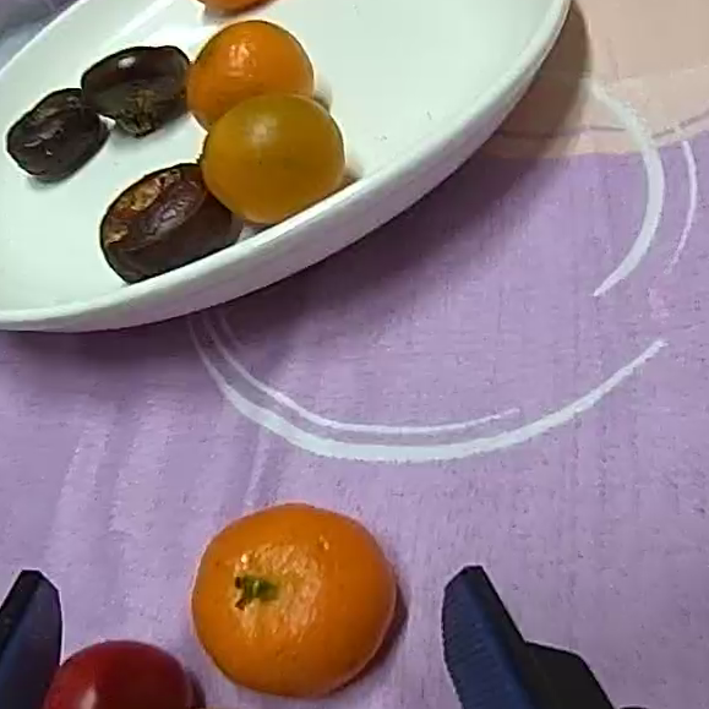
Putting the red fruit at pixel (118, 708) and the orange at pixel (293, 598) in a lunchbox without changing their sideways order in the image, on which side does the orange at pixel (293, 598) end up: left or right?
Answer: right
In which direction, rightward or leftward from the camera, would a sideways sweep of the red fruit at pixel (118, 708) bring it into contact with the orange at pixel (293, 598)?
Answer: rightward
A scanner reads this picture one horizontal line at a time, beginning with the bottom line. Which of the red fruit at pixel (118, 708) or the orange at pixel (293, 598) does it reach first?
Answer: the red fruit
